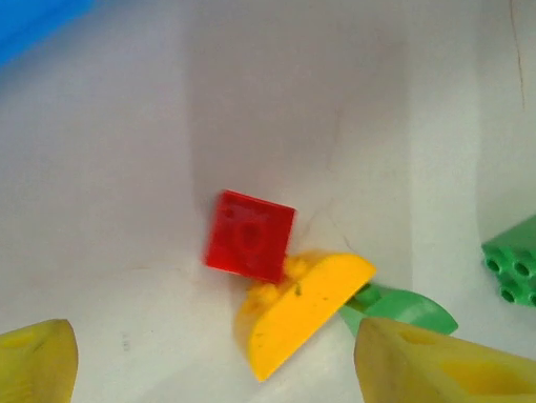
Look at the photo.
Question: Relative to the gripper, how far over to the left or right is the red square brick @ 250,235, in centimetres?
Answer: right: 1.5 cm

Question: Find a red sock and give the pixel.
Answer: no red sock visible

